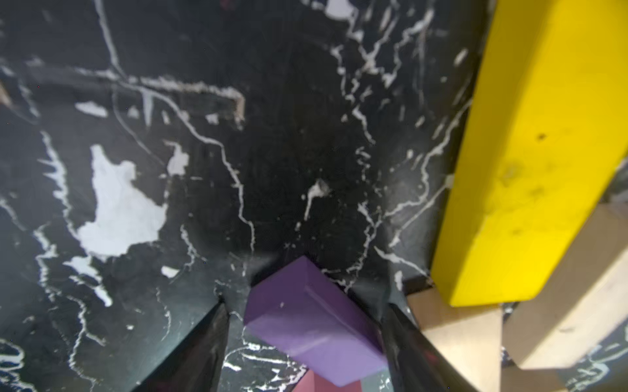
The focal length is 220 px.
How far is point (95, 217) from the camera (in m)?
0.07
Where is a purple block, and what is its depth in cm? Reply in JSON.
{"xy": [299, 315], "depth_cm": 7.6}
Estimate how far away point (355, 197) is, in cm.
7.1
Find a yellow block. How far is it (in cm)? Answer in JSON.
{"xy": [544, 149], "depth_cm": 5.0}
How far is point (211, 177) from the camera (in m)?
0.07
